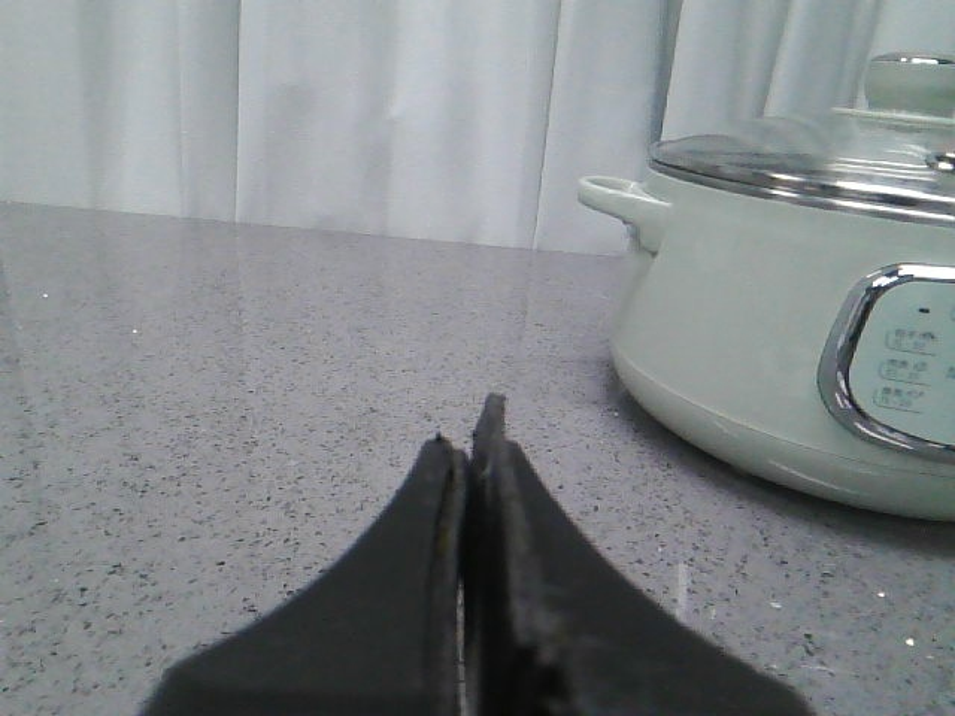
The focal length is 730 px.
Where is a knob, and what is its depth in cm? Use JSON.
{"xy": [910, 81], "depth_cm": 34.1}
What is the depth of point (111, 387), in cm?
38.0
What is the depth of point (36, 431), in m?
0.33
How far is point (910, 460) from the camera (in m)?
0.28
